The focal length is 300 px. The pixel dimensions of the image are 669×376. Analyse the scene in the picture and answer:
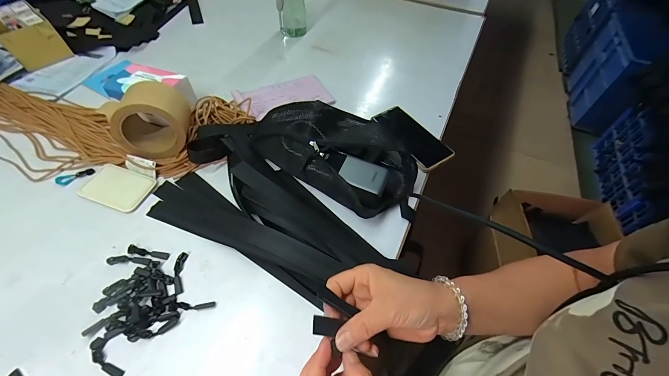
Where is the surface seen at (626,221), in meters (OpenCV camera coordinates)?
(1.148, 0.134, 1.167)

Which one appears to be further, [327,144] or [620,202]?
[620,202]

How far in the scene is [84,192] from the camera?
1.530 ft

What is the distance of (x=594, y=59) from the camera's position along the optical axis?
1716 millimetres

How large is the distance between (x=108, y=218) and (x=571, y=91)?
2.444m

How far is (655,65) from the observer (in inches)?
39.83

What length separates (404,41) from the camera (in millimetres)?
1132

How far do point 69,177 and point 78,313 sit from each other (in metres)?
0.238

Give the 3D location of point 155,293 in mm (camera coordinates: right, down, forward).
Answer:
(-230, 135, 380)

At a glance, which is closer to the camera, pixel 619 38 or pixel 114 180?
pixel 114 180

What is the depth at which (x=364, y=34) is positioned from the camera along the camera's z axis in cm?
114.6

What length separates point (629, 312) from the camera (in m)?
0.197

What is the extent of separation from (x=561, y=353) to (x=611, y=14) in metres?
2.582

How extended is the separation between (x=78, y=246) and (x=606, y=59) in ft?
7.735

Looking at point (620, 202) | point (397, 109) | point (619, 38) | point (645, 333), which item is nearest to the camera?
point (645, 333)

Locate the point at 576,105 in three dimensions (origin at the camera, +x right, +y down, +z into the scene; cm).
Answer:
(145.6, -50.0, 178.5)

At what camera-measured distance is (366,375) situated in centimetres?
24.9

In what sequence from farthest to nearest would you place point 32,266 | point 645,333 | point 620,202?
point 620,202 → point 32,266 → point 645,333

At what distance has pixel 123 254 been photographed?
409 millimetres

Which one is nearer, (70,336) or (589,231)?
(70,336)

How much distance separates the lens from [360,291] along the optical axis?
310mm

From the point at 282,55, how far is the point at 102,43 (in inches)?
16.63

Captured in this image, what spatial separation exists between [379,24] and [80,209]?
3.467 feet
